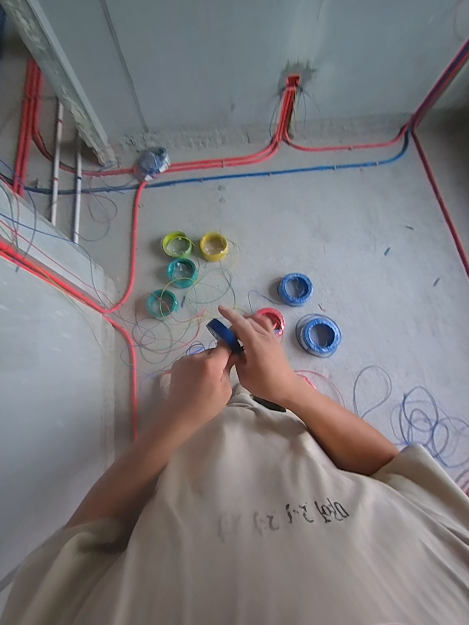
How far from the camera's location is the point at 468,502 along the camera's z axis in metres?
0.305

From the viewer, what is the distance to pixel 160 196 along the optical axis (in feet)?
5.794

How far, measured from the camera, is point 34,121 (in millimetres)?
1879

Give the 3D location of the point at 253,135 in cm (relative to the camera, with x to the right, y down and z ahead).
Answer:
(14.0, -127.7, 186.6)

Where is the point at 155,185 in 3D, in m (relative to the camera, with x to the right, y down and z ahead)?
(-0.543, -0.875, 1.784)

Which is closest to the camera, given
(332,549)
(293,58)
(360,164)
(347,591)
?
(347,591)

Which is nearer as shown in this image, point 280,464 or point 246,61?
point 280,464

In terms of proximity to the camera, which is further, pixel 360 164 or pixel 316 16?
pixel 360 164

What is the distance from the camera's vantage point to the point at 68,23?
4.036 feet

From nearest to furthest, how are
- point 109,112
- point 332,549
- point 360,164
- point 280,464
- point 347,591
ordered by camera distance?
point 347,591 → point 332,549 → point 280,464 → point 109,112 → point 360,164

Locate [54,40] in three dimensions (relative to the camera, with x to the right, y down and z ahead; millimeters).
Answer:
(-835, -1265, 1204)

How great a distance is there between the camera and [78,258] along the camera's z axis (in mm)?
1190

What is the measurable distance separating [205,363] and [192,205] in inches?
65.73

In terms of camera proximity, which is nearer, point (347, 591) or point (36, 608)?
point (347, 591)

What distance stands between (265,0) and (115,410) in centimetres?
217.5

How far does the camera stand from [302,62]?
148.2 centimetres

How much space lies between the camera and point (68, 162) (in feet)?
6.004

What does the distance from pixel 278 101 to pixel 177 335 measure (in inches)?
63.61

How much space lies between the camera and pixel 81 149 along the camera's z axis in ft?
6.085

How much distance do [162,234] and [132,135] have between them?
720 mm

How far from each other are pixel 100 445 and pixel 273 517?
1.300m

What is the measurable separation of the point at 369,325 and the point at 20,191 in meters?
2.451

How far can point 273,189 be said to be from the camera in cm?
179.4
